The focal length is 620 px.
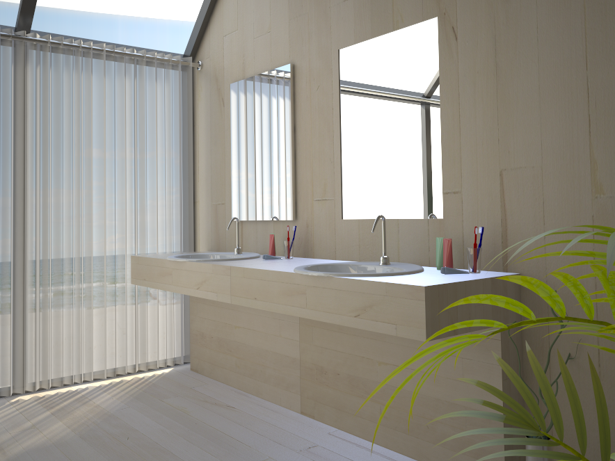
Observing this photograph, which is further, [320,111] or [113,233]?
[113,233]

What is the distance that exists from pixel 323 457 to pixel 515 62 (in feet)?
5.80

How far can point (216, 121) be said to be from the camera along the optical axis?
4.08m

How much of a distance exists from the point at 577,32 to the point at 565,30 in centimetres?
5

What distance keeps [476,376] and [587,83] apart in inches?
44.3

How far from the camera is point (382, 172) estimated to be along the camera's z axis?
2862 millimetres

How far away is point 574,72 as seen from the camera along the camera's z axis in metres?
2.09

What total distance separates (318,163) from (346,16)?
765 millimetres

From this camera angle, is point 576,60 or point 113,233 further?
point 113,233

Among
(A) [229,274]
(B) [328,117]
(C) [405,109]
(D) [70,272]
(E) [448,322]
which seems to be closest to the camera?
(E) [448,322]

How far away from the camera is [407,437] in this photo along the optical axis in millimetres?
2608

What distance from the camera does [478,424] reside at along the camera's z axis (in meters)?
2.32

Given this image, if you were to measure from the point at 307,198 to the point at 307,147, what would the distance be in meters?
0.27

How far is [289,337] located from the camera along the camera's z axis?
325 cm

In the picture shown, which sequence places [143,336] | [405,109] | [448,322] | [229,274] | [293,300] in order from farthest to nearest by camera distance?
[143,336] > [229,274] > [405,109] > [293,300] > [448,322]

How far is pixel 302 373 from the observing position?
3.17 m

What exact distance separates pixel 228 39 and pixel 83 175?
125 centimetres

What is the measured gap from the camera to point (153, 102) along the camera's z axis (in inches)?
158

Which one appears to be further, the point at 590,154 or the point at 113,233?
the point at 113,233

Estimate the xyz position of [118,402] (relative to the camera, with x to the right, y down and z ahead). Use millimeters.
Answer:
(-1030, 938, 3473)

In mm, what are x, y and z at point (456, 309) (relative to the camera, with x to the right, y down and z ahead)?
(500, 264, 2072)

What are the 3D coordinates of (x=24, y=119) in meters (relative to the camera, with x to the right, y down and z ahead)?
(-1.62, -0.64, 3.54)

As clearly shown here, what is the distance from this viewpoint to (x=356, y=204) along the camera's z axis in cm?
301
